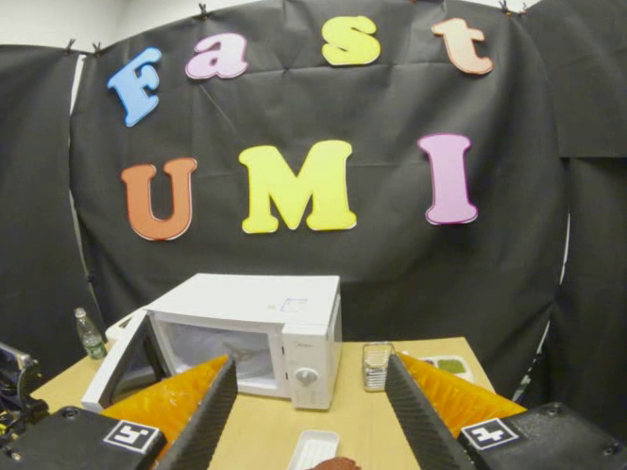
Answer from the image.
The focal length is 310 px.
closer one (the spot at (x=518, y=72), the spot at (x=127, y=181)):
the spot at (x=518, y=72)
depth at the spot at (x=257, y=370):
671 mm
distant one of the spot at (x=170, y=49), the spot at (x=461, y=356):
the spot at (x=170, y=49)
